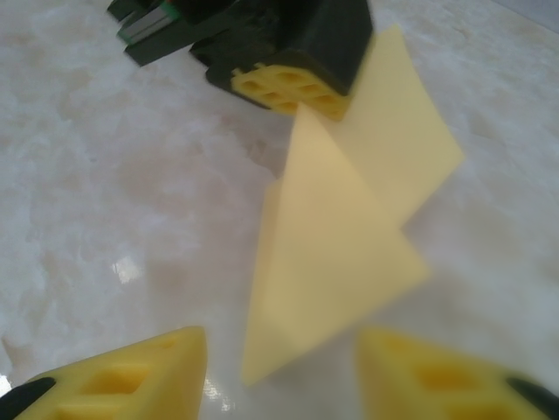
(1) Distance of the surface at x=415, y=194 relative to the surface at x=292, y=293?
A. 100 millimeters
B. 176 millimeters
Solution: A. 100 millimeters
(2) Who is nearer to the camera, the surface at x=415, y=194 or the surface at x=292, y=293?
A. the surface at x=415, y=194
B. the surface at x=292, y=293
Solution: B. the surface at x=292, y=293
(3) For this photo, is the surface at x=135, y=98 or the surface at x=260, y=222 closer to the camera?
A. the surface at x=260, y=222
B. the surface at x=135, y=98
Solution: A. the surface at x=260, y=222
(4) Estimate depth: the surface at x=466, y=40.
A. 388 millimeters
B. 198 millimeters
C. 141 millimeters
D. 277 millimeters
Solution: A. 388 millimeters
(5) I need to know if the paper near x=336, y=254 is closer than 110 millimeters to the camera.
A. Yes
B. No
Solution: B. No
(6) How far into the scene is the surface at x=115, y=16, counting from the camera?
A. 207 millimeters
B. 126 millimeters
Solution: B. 126 millimeters
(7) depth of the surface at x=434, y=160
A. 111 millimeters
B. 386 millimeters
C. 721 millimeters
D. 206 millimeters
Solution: D. 206 millimeters
